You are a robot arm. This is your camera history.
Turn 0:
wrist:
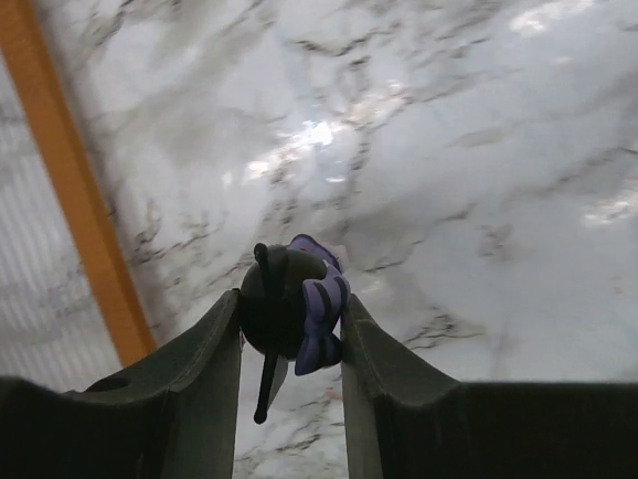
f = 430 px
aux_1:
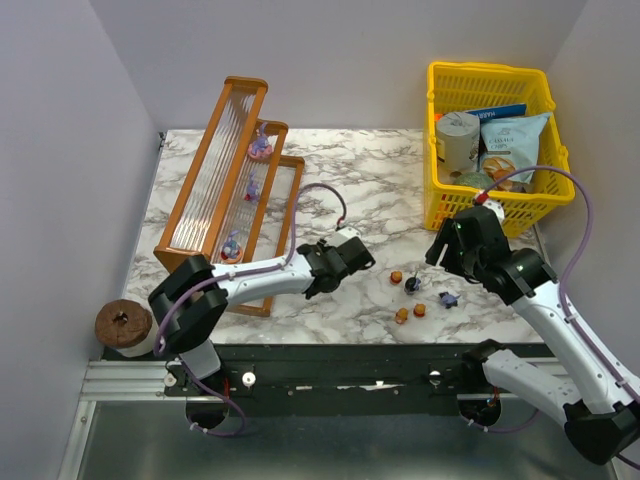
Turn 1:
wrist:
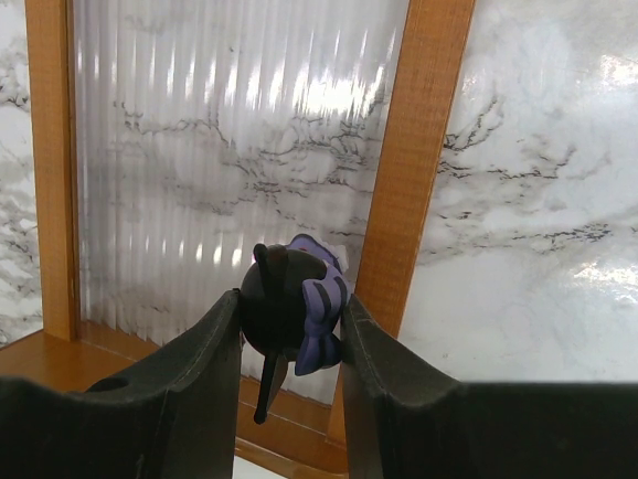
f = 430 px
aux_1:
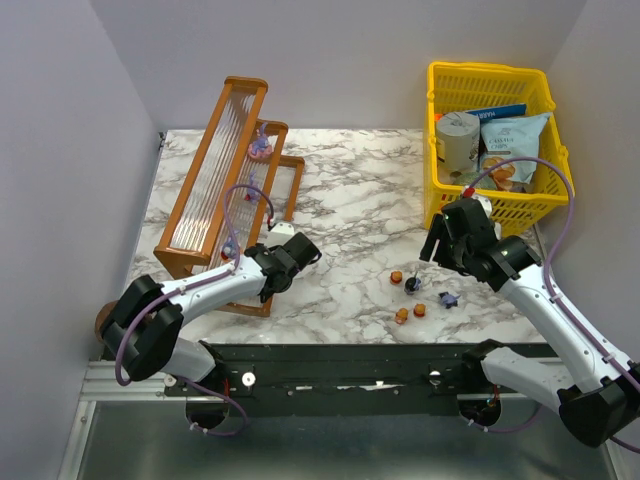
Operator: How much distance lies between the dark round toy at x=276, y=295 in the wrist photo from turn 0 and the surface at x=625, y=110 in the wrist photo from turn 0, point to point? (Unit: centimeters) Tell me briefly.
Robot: Roughly 13.3 centimeters in a straight line.
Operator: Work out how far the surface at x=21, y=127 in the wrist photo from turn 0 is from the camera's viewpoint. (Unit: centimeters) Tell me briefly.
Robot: That's 23.0 centimeters.
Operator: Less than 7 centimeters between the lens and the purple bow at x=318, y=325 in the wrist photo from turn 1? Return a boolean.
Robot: false
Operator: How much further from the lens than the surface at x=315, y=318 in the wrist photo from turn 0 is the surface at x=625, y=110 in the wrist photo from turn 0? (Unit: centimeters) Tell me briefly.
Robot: 2.1 centimeters behind.
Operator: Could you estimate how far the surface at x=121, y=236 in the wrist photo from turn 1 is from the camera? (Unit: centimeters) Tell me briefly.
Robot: The depth is 22.7 centimeters.
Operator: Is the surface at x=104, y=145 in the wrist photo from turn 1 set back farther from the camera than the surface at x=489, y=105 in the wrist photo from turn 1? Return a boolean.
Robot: true
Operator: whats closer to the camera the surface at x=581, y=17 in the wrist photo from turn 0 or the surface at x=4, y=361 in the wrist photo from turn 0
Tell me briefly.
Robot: The closer one is the surface at x=581, y=17 in the wrist photo from turn 0.
